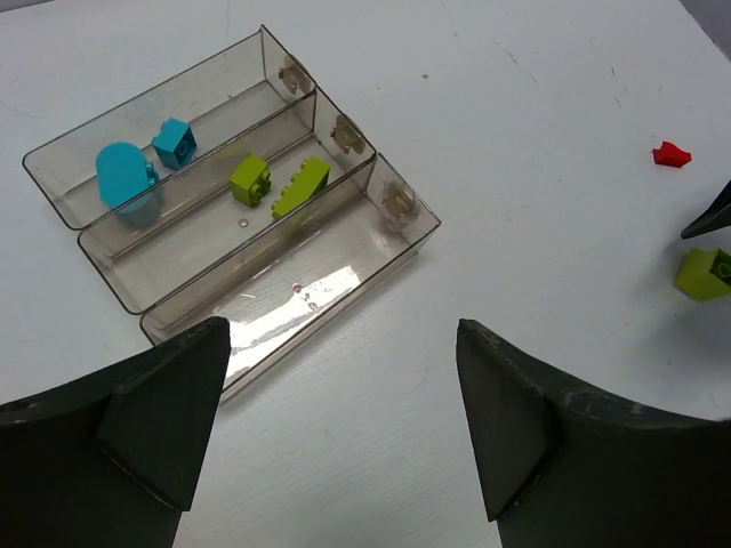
Which way must the lime-green brick at (x=704, y=276) move to be centred horizontally in the photo, right or left? -> Left
Horizontal direction for moving the lime-green brick at (x=704, y=276) to the small lime lego at (x=308, y=182)? (left/right) -> Left
in the picture, is the small lime lego at (x=308, y=182) down or up relative to the lime-green brick at (x=704, y=276)? -> Up
